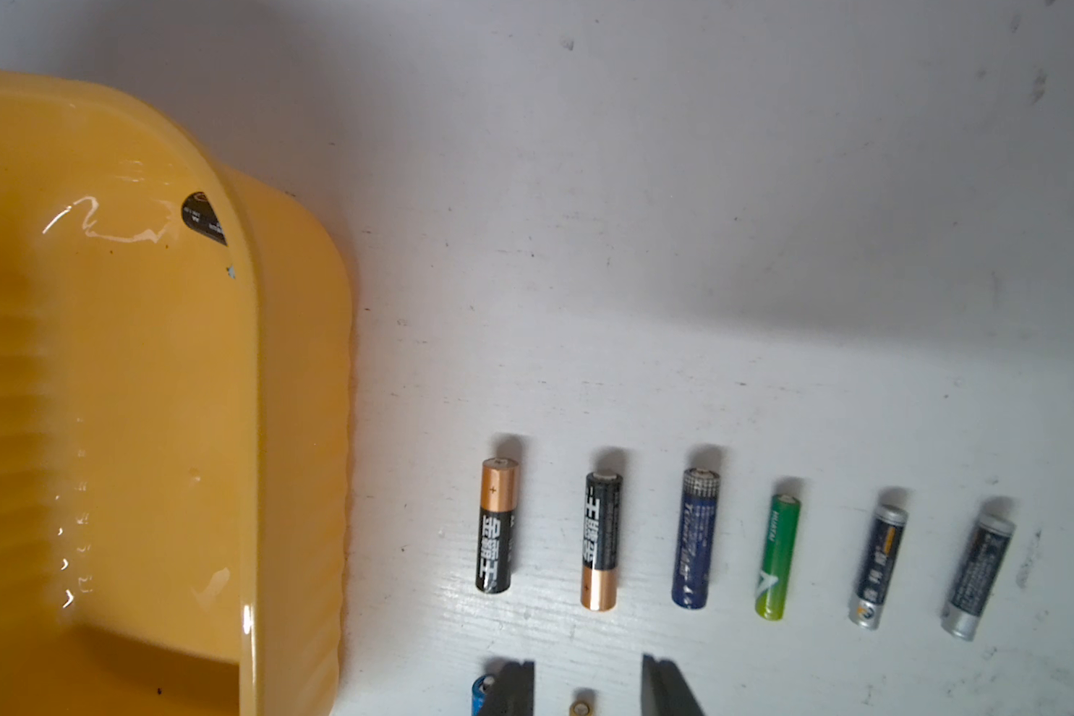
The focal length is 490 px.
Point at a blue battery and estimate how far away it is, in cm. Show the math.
Position in the image: (699, 479)
Edge pixels: (688, 608), (702, 469)
Size in pixels = √((702 - 688)² + (608 - 469)²) = 140 px
Real size ≈ 4.9 cm
Depth = focal length · real size / size in pixels = 490 · 4.9 / 140 = 17.1 cm
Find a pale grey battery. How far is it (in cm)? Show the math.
Position in the image: (983, 558)
Edge pixels: (954, 635), (998, 517)
Size in pixels = √((998 - 954)² + (635 - 517)²) = 126 px
Real size ≈ 4.2 cm
Depth = focal length · real size / size in pixels = 490 · 4.2 / 126 = 16.3 cm
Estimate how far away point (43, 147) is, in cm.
16.8
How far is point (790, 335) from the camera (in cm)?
17.2
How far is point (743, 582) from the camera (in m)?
0.19
